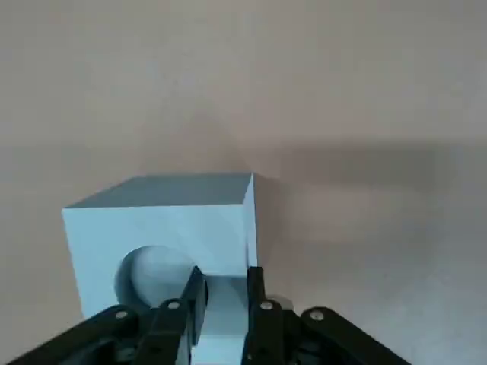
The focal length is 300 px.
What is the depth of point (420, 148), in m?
0.195
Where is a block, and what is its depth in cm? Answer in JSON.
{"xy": [181, 222], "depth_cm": 13.7}
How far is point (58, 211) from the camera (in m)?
0.233
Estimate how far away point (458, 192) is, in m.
0.198
